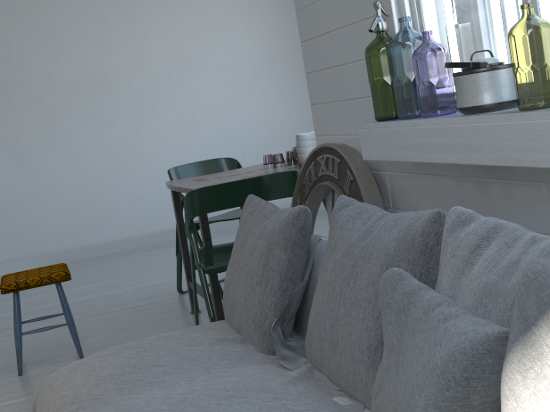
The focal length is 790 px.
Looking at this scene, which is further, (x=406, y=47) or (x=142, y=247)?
(x=142, y=247)

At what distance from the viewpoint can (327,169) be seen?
11.5 feet

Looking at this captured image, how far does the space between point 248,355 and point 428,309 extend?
109 centimetres

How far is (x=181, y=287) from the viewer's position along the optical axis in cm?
613

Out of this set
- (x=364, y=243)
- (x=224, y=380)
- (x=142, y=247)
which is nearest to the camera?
(x=364, y=243)

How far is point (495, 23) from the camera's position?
239 cm

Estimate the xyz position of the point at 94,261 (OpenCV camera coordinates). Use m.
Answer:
(-1.92, 0.59, 8.32)

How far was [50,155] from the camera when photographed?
8411 mm

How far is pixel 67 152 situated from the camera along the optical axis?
8.47 meters

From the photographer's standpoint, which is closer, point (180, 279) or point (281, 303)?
point (281, 303)

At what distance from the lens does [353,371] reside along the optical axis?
2129mm

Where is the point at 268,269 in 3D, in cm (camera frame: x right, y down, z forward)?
(-2, 22, 270)

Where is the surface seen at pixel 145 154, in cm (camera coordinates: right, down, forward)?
(-144, -57, 875)

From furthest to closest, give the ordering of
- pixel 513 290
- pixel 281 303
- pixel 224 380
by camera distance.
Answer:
pixel 281 303, pixel 224 380, pixel 513 290

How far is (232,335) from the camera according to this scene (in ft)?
9.44

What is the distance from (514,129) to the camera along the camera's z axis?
2019mm

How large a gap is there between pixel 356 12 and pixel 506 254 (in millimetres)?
1684

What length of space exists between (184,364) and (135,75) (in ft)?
21.1

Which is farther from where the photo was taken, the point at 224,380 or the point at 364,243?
the point at 224,380

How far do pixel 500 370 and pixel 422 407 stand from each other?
0.50 feet

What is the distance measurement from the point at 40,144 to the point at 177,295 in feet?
10.4

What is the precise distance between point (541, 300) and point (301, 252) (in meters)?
1.41

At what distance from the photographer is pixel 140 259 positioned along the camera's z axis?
26.3 feet
